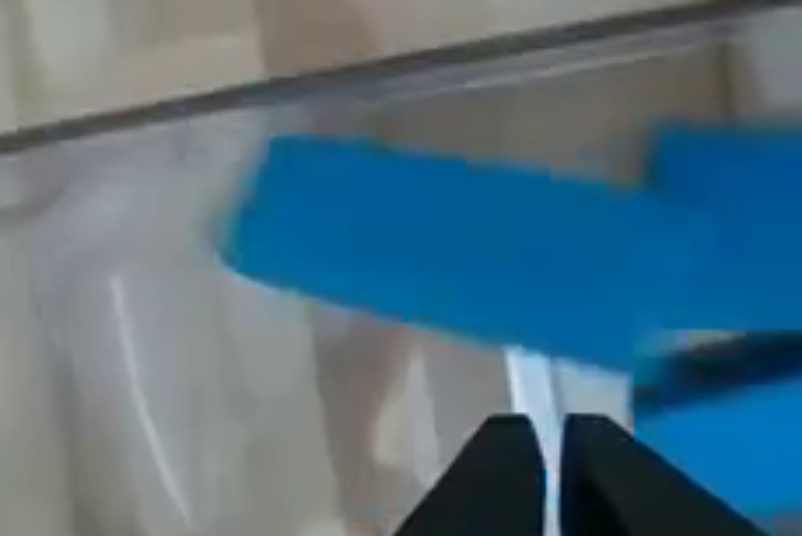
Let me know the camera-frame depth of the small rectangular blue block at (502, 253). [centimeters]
18.0 centimeters

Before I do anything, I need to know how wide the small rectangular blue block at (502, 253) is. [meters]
0.027 meters

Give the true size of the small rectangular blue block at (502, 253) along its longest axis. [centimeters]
7.1 centimeters

